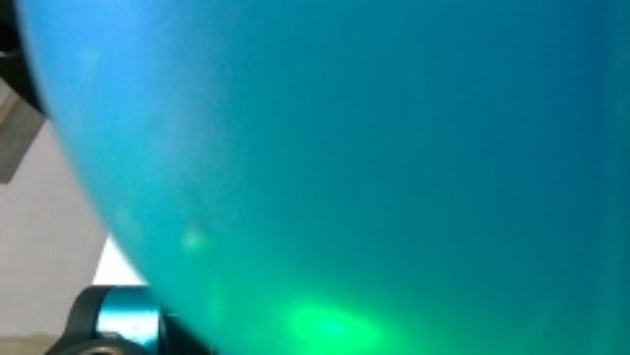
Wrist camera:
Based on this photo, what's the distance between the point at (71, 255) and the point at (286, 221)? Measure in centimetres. About 122.8 cm, straight-line.
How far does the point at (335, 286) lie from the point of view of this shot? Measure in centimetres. Approximately 5.2 cm.
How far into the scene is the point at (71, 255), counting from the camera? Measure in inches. 45.7 in, roughly.
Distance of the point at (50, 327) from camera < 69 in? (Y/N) Y.
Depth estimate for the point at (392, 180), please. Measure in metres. Around 0.047 m.
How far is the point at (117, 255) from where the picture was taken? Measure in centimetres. Roughly 29.6 cm.
